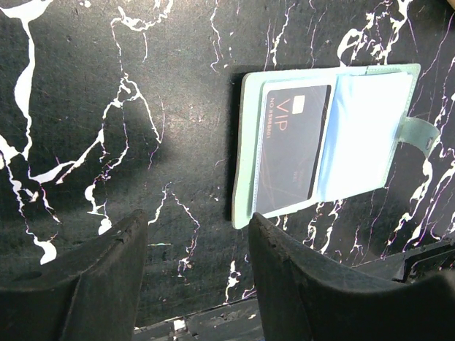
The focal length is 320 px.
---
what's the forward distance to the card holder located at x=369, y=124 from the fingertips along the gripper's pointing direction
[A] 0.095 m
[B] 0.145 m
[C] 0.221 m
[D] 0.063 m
A
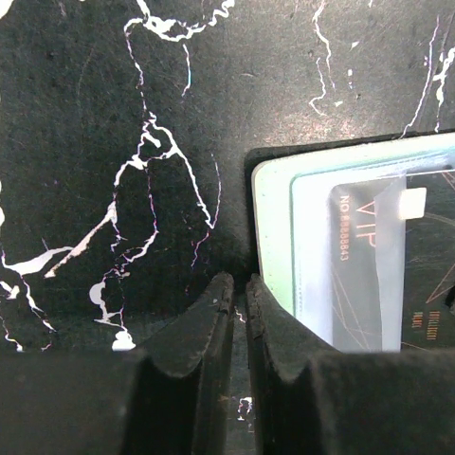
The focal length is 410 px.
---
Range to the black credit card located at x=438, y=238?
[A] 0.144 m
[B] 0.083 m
A
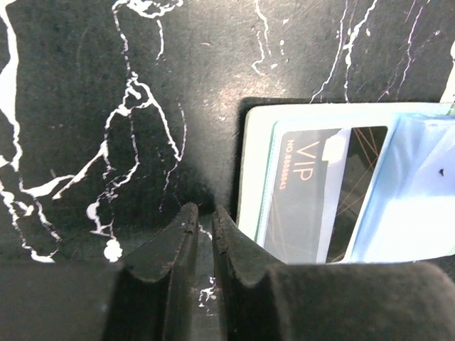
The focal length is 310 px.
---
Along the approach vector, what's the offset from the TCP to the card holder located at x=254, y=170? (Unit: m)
0.007 m
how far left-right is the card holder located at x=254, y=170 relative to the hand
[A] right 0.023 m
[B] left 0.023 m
A
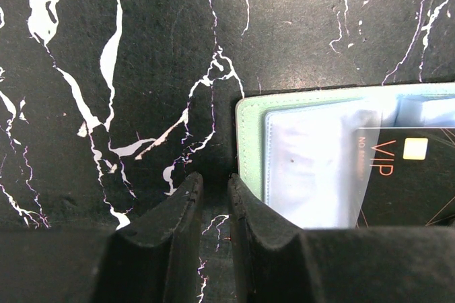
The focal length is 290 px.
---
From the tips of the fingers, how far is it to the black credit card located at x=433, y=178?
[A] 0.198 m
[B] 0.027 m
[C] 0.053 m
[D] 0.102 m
D
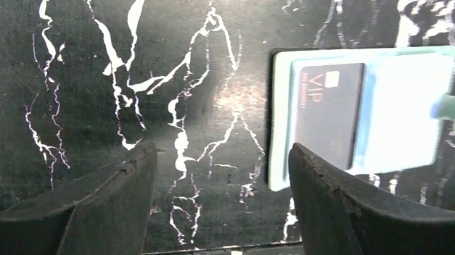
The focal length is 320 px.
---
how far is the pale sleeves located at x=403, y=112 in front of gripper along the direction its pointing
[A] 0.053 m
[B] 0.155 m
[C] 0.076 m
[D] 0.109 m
C
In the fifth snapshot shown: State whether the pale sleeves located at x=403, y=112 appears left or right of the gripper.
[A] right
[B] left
A
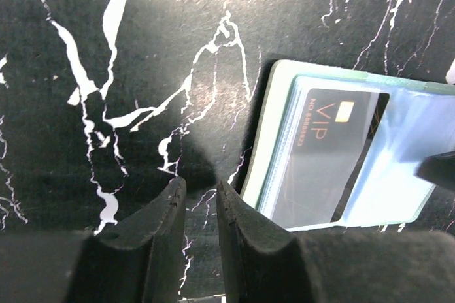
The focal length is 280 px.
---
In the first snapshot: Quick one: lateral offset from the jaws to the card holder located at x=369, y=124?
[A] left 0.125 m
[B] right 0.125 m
B
